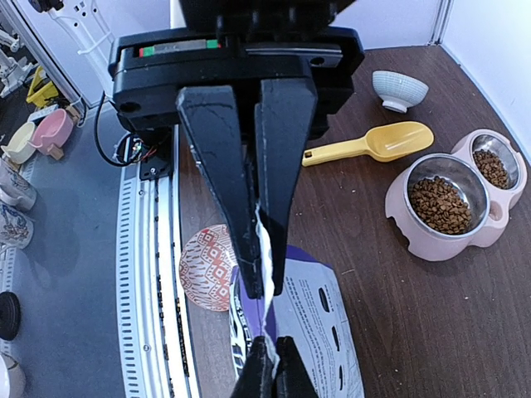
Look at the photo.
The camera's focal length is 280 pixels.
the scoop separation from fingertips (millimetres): 413
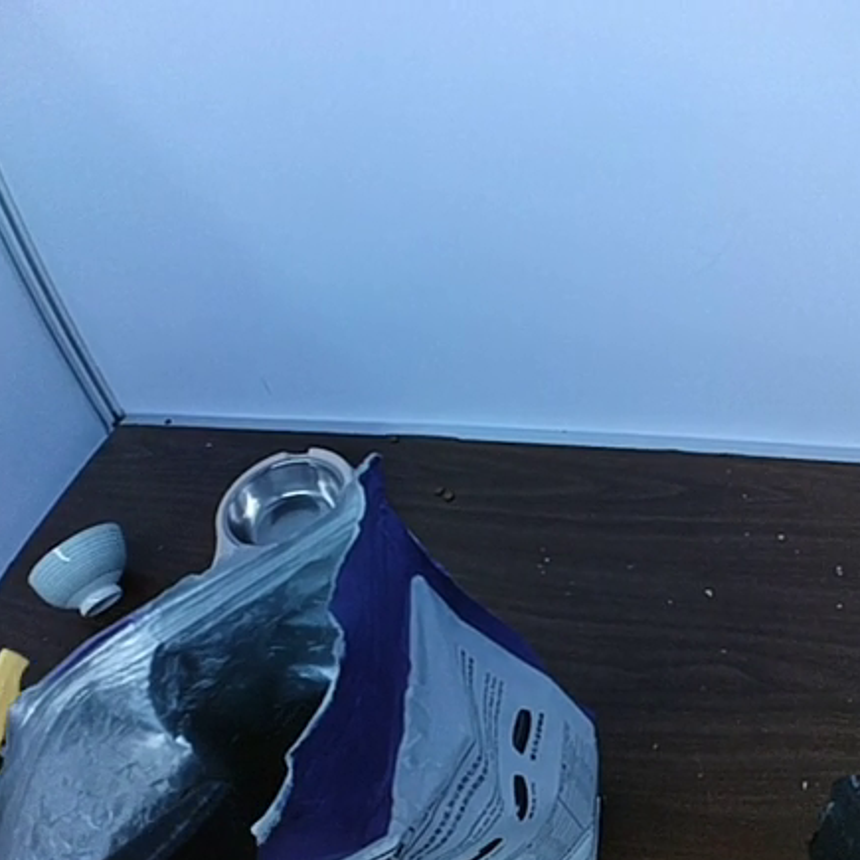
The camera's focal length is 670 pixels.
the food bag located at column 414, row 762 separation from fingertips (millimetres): 95
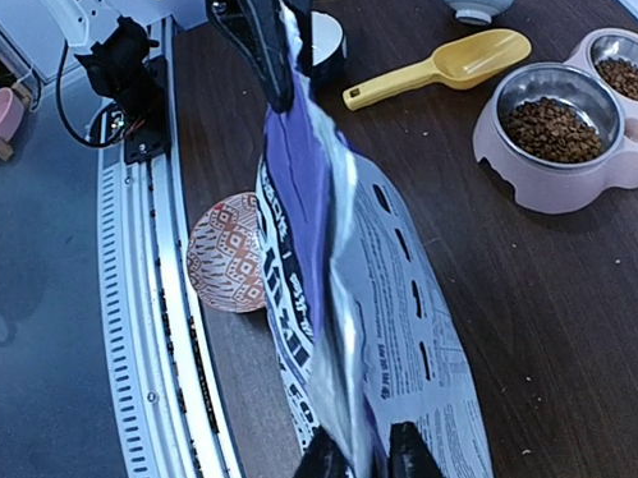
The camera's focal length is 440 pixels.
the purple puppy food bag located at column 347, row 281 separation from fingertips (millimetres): 39
